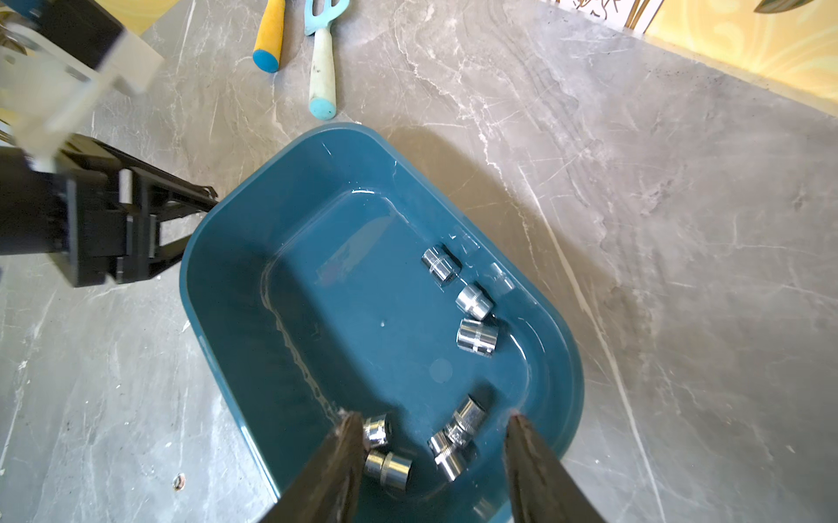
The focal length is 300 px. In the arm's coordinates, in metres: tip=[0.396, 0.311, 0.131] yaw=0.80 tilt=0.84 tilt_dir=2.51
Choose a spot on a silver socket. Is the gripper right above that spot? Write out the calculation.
Silver socket: pixel (472, 302)
Spot straight below the gripper: (452, 405)
Offset right in the image ≈ 0.018 m
Offset up in the image ≈ 0.065 m
Image right, in the arm's axes = (cos(yaw), sin(yaw)) = (cos(0.80), sin(0.80)) = (0.697, 0.717)
Image up, in the arm's axes = (-sin(yaw), cos(yaw)) = (-0.717, 0.697)
Move = offset right × image right + offset up × image up = 0.018 × (0.697, 0.717) + 0.065 × (-0.717, 0.697) = (-0.034, 0.058) m
Goal = tip + move = (0.396, 0.311) + (-0.034, 0.058) = (0.362, 0.369) m
Length of the move = √((-0.034)² + 0.058²) = 0.067 m
Lined up (within 0.02 m)? 0.067 ≥ 0.02, so no
